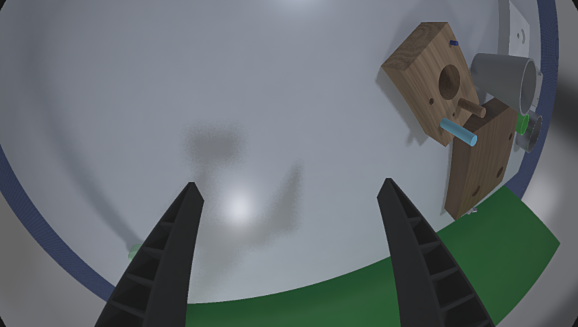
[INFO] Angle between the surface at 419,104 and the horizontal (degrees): 90
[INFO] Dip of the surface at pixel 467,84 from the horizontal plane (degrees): 0
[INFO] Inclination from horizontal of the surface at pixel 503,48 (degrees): 90
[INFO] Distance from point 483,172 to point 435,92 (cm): 23.4
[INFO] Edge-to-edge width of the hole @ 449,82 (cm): 4.0
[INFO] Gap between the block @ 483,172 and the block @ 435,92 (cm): 3.2
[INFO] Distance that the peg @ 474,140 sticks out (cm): 4.7
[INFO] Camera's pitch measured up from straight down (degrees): 32
